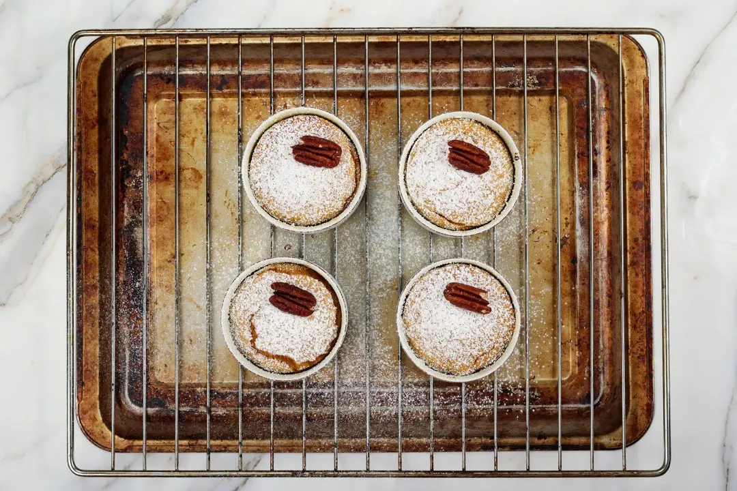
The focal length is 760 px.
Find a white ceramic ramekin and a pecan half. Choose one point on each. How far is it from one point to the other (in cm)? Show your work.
White ceramic ramekin: pixel (515, 177), depth: about 54.0 cm
Pecan half: pixel (316, 152), depth: about 53.5 cm
Offset across the image: about 14.2 cm
Depth offset = 54.0 - 53.5 = 0.5 cm
Straight-line distance = sqrt(offset across the image^2 + depth offset^2) = sqrt(14.2^2 + 0.5^2) = 14.2 cm
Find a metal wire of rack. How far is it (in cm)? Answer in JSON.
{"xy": [368, 333], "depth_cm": 58.4}
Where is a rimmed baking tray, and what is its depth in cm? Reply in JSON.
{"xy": [363, 249], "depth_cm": 59.3}
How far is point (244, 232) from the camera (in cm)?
59.4
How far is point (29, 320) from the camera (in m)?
0.605
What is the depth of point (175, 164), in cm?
57.9
